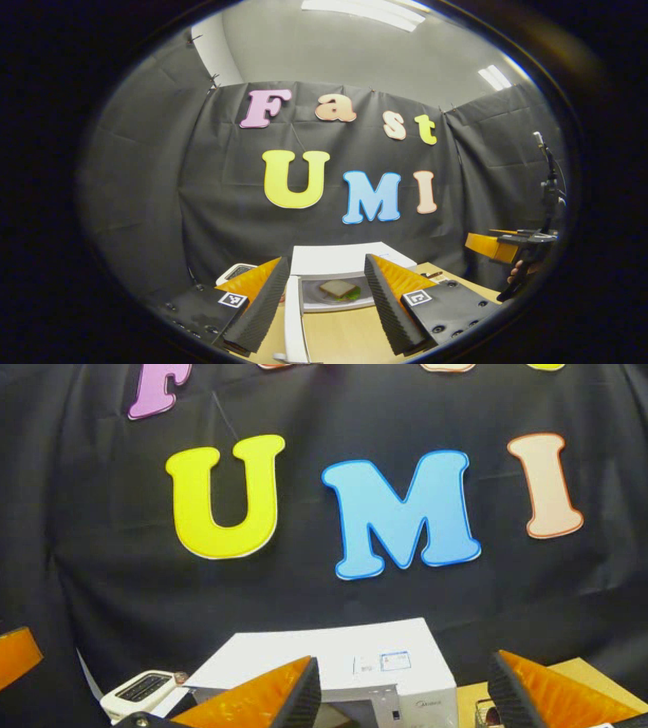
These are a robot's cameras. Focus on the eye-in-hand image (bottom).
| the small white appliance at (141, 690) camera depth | 564 mm. |
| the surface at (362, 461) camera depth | 734 mm. |
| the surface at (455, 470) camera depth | 714 mm. |
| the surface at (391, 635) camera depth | 590 mm. |
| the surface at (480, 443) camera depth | 707 mm. |
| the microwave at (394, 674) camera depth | 439 mm. |
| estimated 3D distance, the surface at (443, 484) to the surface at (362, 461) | 193 mm. |
